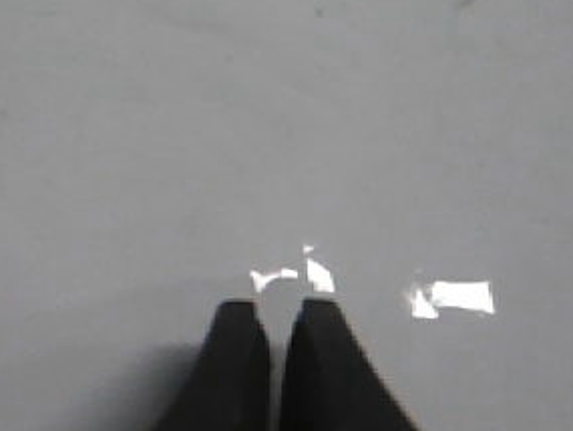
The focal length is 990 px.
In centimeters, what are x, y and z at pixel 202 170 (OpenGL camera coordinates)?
(-1.2, 0.6, -13.7)

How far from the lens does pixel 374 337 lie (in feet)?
0.449

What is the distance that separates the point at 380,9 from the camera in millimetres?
138

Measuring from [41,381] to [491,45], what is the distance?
76mm

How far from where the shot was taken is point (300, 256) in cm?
13.7

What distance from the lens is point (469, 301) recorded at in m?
0.139

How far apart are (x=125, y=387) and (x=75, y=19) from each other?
0.050 metres

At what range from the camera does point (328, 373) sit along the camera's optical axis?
0.096m

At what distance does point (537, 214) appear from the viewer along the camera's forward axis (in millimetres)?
140

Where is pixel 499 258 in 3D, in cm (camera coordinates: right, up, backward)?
(3.0, -0.6, -14.0)

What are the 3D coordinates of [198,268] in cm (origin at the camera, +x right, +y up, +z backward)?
(-1.2, -0.7, -13.5)

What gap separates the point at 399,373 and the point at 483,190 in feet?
0.090

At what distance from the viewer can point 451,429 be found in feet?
0.449

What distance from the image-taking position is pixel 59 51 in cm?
13.6

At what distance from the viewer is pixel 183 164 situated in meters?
0.136

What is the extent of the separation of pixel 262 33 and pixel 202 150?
1.9cm

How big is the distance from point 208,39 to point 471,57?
3.7 centimetres

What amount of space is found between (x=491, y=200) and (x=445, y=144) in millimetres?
10
